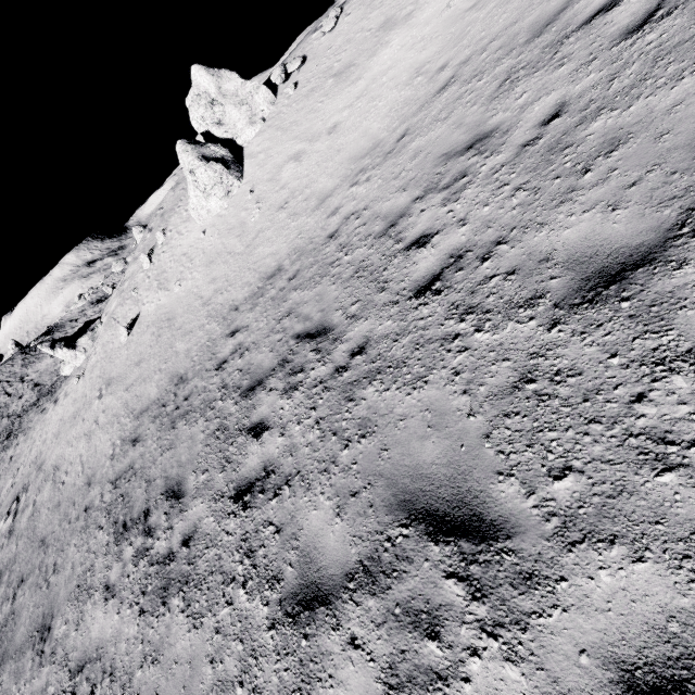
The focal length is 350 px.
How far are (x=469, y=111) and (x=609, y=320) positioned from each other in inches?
216

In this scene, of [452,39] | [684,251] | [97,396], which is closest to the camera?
[684,251]

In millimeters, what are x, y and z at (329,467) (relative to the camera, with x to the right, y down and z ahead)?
(-222, 1489, 4312)

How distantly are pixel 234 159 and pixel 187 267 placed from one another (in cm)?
484

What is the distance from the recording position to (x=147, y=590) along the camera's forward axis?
5.59 m

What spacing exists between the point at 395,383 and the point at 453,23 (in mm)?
10311

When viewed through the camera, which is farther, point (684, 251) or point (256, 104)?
point (256, 104)

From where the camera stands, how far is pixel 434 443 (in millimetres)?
3441

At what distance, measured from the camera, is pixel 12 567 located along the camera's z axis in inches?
405

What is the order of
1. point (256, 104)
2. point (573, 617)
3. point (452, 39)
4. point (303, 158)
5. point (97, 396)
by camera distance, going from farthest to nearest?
1. point (256, 104)
2. point (97, 396)
3. point (303, 158)
4. point (452, 39)
5. point (573, 617)

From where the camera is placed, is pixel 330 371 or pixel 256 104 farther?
pixel 256 104

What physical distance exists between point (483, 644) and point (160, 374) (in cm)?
1128

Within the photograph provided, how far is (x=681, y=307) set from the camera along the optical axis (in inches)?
99.9

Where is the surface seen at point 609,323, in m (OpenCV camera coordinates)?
(2.15, -0.20, 2.86)

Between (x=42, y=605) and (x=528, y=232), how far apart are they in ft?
39.5

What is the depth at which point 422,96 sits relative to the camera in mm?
8422

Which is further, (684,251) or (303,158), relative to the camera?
(303,158)

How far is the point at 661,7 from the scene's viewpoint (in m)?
4.28

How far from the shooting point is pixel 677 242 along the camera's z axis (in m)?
2.78

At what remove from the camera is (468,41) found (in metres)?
8.02

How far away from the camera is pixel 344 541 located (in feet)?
11.7

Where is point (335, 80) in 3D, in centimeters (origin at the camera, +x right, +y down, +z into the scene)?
(-44, -947, 1234)

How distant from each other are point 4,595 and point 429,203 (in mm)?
14560
